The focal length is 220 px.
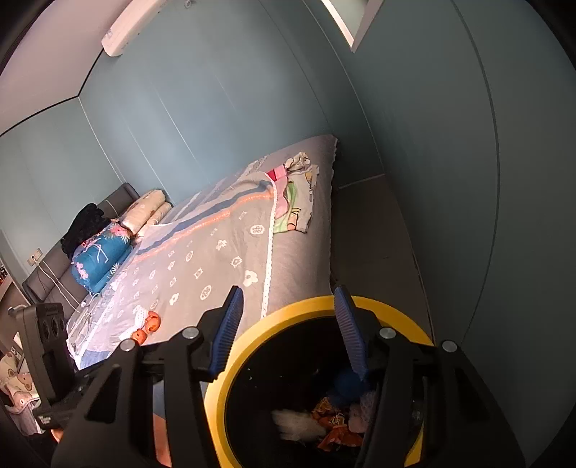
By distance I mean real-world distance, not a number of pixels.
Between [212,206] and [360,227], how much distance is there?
2.696 ft

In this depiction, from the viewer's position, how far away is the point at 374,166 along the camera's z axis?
158.2 cm

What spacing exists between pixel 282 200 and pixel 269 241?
201 mm

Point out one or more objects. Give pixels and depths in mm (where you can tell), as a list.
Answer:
- blue bag [347, 383]: 308 mm
- white tissue wad [297, 425]

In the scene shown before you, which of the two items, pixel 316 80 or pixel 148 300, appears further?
pixel 316 80

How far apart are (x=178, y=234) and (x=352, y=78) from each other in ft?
4.390

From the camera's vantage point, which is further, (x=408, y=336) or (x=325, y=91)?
(x=325, y=91)

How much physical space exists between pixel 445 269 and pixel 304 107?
4.723ft

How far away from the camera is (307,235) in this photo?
2.031ft

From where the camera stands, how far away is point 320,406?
319 millimetres

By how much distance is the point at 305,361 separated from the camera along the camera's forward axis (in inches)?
11.97

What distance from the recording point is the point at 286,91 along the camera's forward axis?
1.363 m

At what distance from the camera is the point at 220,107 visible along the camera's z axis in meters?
1.506

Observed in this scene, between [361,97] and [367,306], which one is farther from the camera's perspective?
[361,97]

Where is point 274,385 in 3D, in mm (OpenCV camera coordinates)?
(-24, 239, 289)

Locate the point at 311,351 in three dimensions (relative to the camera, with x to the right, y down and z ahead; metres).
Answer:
(0.033, 0.177, 0.299)

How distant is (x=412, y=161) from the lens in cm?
48.6

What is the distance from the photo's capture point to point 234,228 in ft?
2.352
